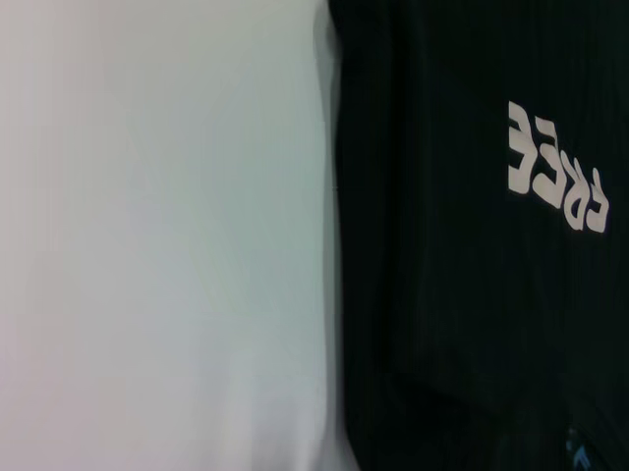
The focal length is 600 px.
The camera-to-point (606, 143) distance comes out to 44.1 cm.
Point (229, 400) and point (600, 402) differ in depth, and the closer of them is point (229, 400).
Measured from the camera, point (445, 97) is 27.6 cm away.
